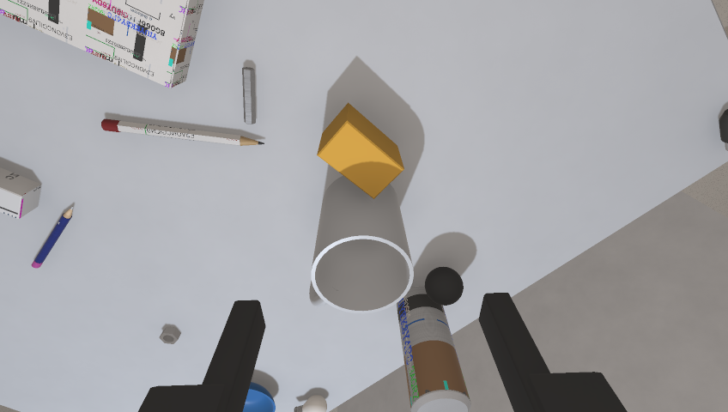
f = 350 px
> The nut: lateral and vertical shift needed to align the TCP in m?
You point straight at the nut after moving 0.235 m left and 0.261 m down.
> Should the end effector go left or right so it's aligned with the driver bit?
To grasp the driver bit, the jaws have to slide left.
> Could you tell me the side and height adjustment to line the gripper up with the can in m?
To point right at the can, I need to shift 0.062 m right and 0.193 m down.
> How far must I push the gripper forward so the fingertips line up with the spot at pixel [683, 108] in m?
Measured along the approach axis, the fingertips are short of the spot at pixel [683, 108] by 0.216 m.
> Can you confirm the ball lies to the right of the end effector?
yep
